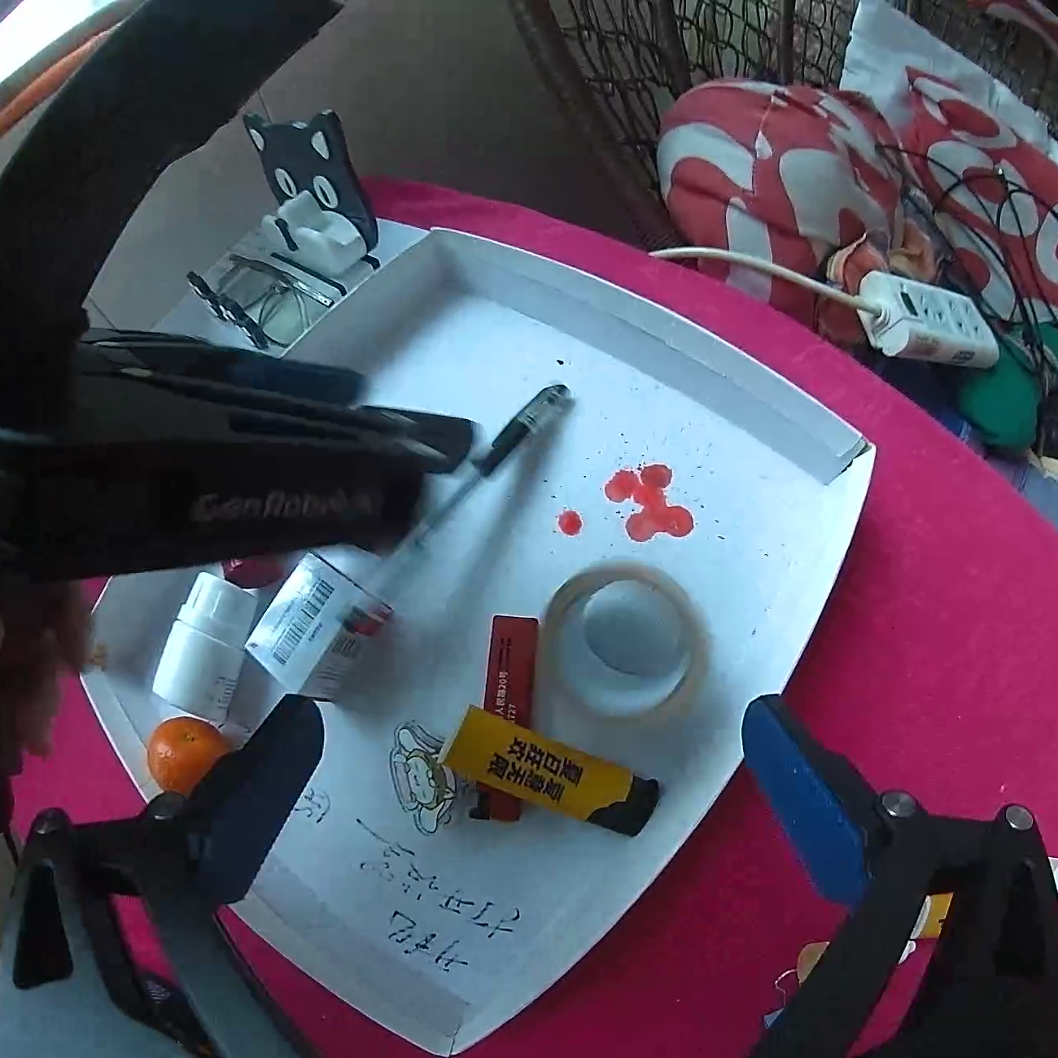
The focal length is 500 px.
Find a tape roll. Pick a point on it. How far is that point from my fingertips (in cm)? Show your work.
Where the fingertips would meet: pixel (536, 686), depth ~ 12.9 cm
Tape roll: pixel (625, 640), depth ~ 19.2 cm
Forward = object depth - fingertip depth = 19.2 - 12.9 = 6.3 cm
Right of the fingertips ~ 3.5 cm
Down from the fingertips ~ 0.0 cm
Straight-line distance = sqrt(forward**2 + right**2 + down**2) = sqrt(6.3**2 + 3.5**2 + 0.0**2) = 7.2 cm
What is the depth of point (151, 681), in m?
0.198
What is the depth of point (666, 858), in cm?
13.2
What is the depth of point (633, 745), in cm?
18.0
